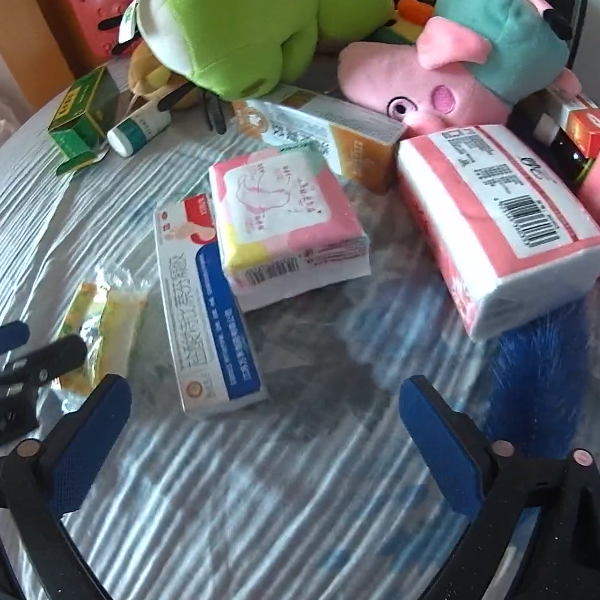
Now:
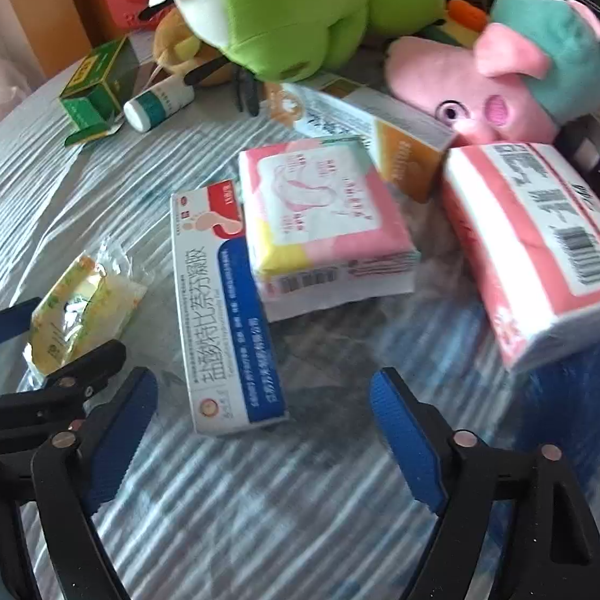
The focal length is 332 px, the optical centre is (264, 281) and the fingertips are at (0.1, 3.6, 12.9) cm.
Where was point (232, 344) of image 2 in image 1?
[211, 333]
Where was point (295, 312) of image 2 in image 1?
[265, 301]
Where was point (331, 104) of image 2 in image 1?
[290, 114]
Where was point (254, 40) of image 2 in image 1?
[214, 65]
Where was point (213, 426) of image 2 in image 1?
[199, 406]
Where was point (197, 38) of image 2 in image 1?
[166, 68]
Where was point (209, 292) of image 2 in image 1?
[190, 291]
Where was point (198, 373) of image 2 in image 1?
[184, 360]
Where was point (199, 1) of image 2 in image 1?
[162, 36]
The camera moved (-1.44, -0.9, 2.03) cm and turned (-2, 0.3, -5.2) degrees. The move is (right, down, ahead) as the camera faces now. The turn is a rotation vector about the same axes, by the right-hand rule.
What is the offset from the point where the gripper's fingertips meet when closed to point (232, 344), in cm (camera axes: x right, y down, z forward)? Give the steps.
Same point in image 1: (211, 333)
Lens distortion: small
Corrected for the turn = (211, 333) rotated by (2, -0.3, 5.2) degrees = (206, 316)
Shift in y = 316 − 344 = -28 px
Pixels from centre = 316 − 281 = 35 px
Depth = (focal length × move down − pixels from centre × move ahead) / shift = (332 × (-0.9) − 35 × 2.03) / (-28) = (-298.8 − 71.05) / (-28) = -369.85 / (-28) = 13.2 cm
Right of the camera = (x − centre x) × depth / focal length = (232 − 264) × 13.2 / 332 = -1.3 cm
Down from the camera = (y − centre y) × depth / focal length = (344 − 281) × 13.2 / 332 = 2.5 cm
Offset = (right, down, depth) − fingertips = (-1.3, 2.5, 13.2) − (0.1, 3.6, 12.9) = (-1.4, -1.1, 0.3) cm
Between the fingers? maybe
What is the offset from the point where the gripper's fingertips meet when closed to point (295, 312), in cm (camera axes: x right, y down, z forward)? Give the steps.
Same point in image 1: (265, 301)
Lens distortion: small
Corrected for the turn = (265, 301) rotated by (2, -0.3, 5.2) degrees = (262, 289)
Shift in x = 262 − 295 = -33 px
Pixels from centre = 262 − 264 = -2 px
Depth = (focal length × move right − pixels from centre × move ahead) / shift = (332 × (-1.44) − (-2) × 2.03) / (-33) = (-478.08 − (-4.06)) / (-33) = -474.02 / (-33) = 14.4 cm
Right of the camera = (x − centre x) × depth / focal length = (295 − 264) × 14.4 / 332 = 1.3 cm
Down from the camera = (y − centre y) × depth / focal length = (312 − 281) × 14.4 / 332 = 1.3 cm
Offset = (right, down, depth) − fingertips = (1.3, 1.3, 14.4) − (0.1, 3.6, 12.9) = (1.2, -2.3, 1.5) cm
Between the fingers? no
